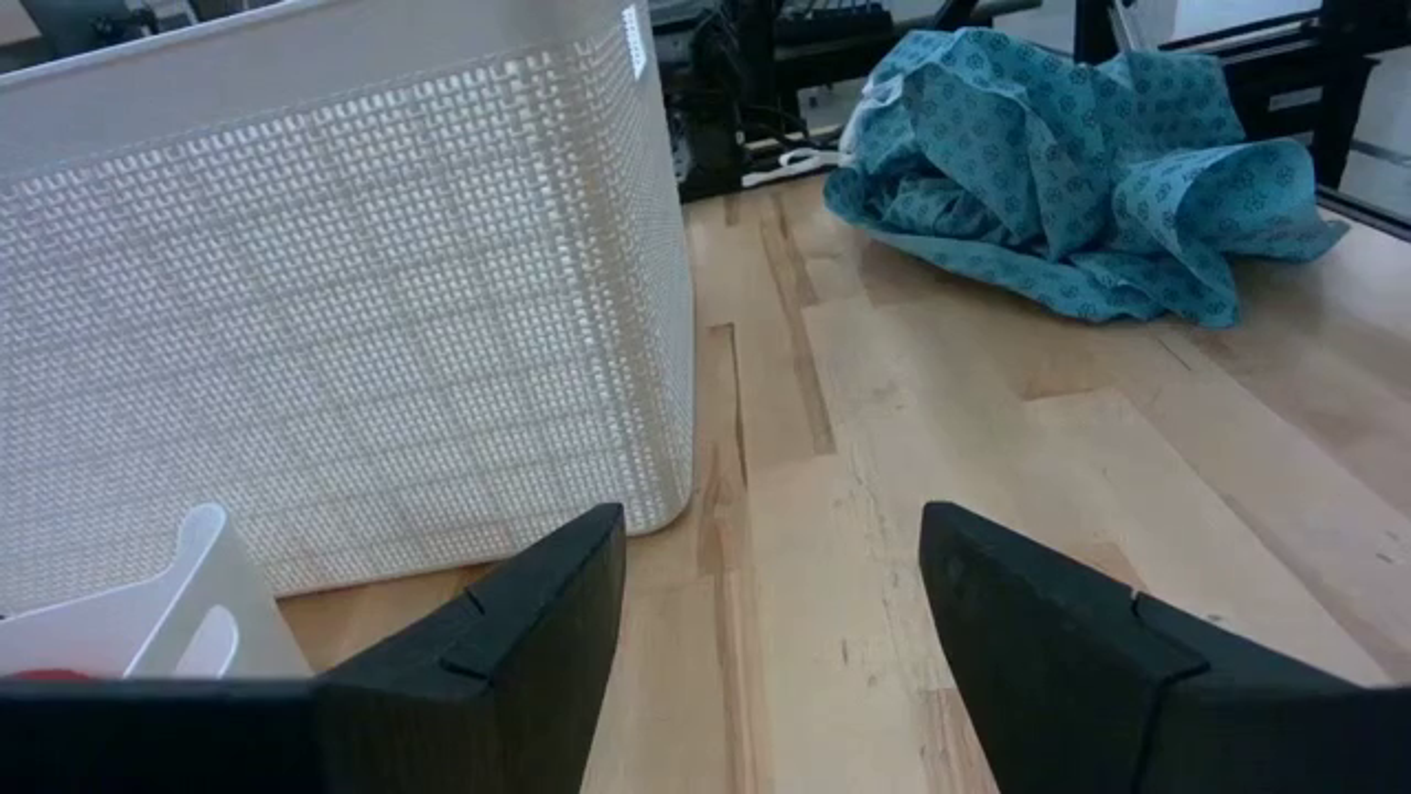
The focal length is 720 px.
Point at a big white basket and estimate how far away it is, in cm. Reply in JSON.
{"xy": [345, 279], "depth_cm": 25.1}
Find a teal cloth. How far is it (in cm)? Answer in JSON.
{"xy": [1061, 175], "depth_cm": 37.7}
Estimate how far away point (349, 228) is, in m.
0.24
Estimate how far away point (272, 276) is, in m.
0.25
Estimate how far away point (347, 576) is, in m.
0.33
